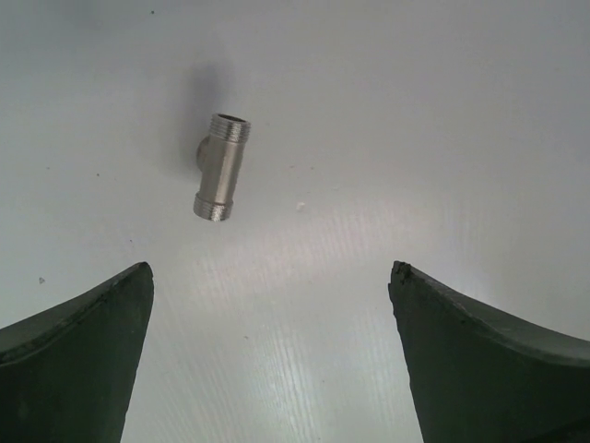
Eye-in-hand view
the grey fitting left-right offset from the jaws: left 2.5 centimeters
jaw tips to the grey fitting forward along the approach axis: 6.9 centimeters
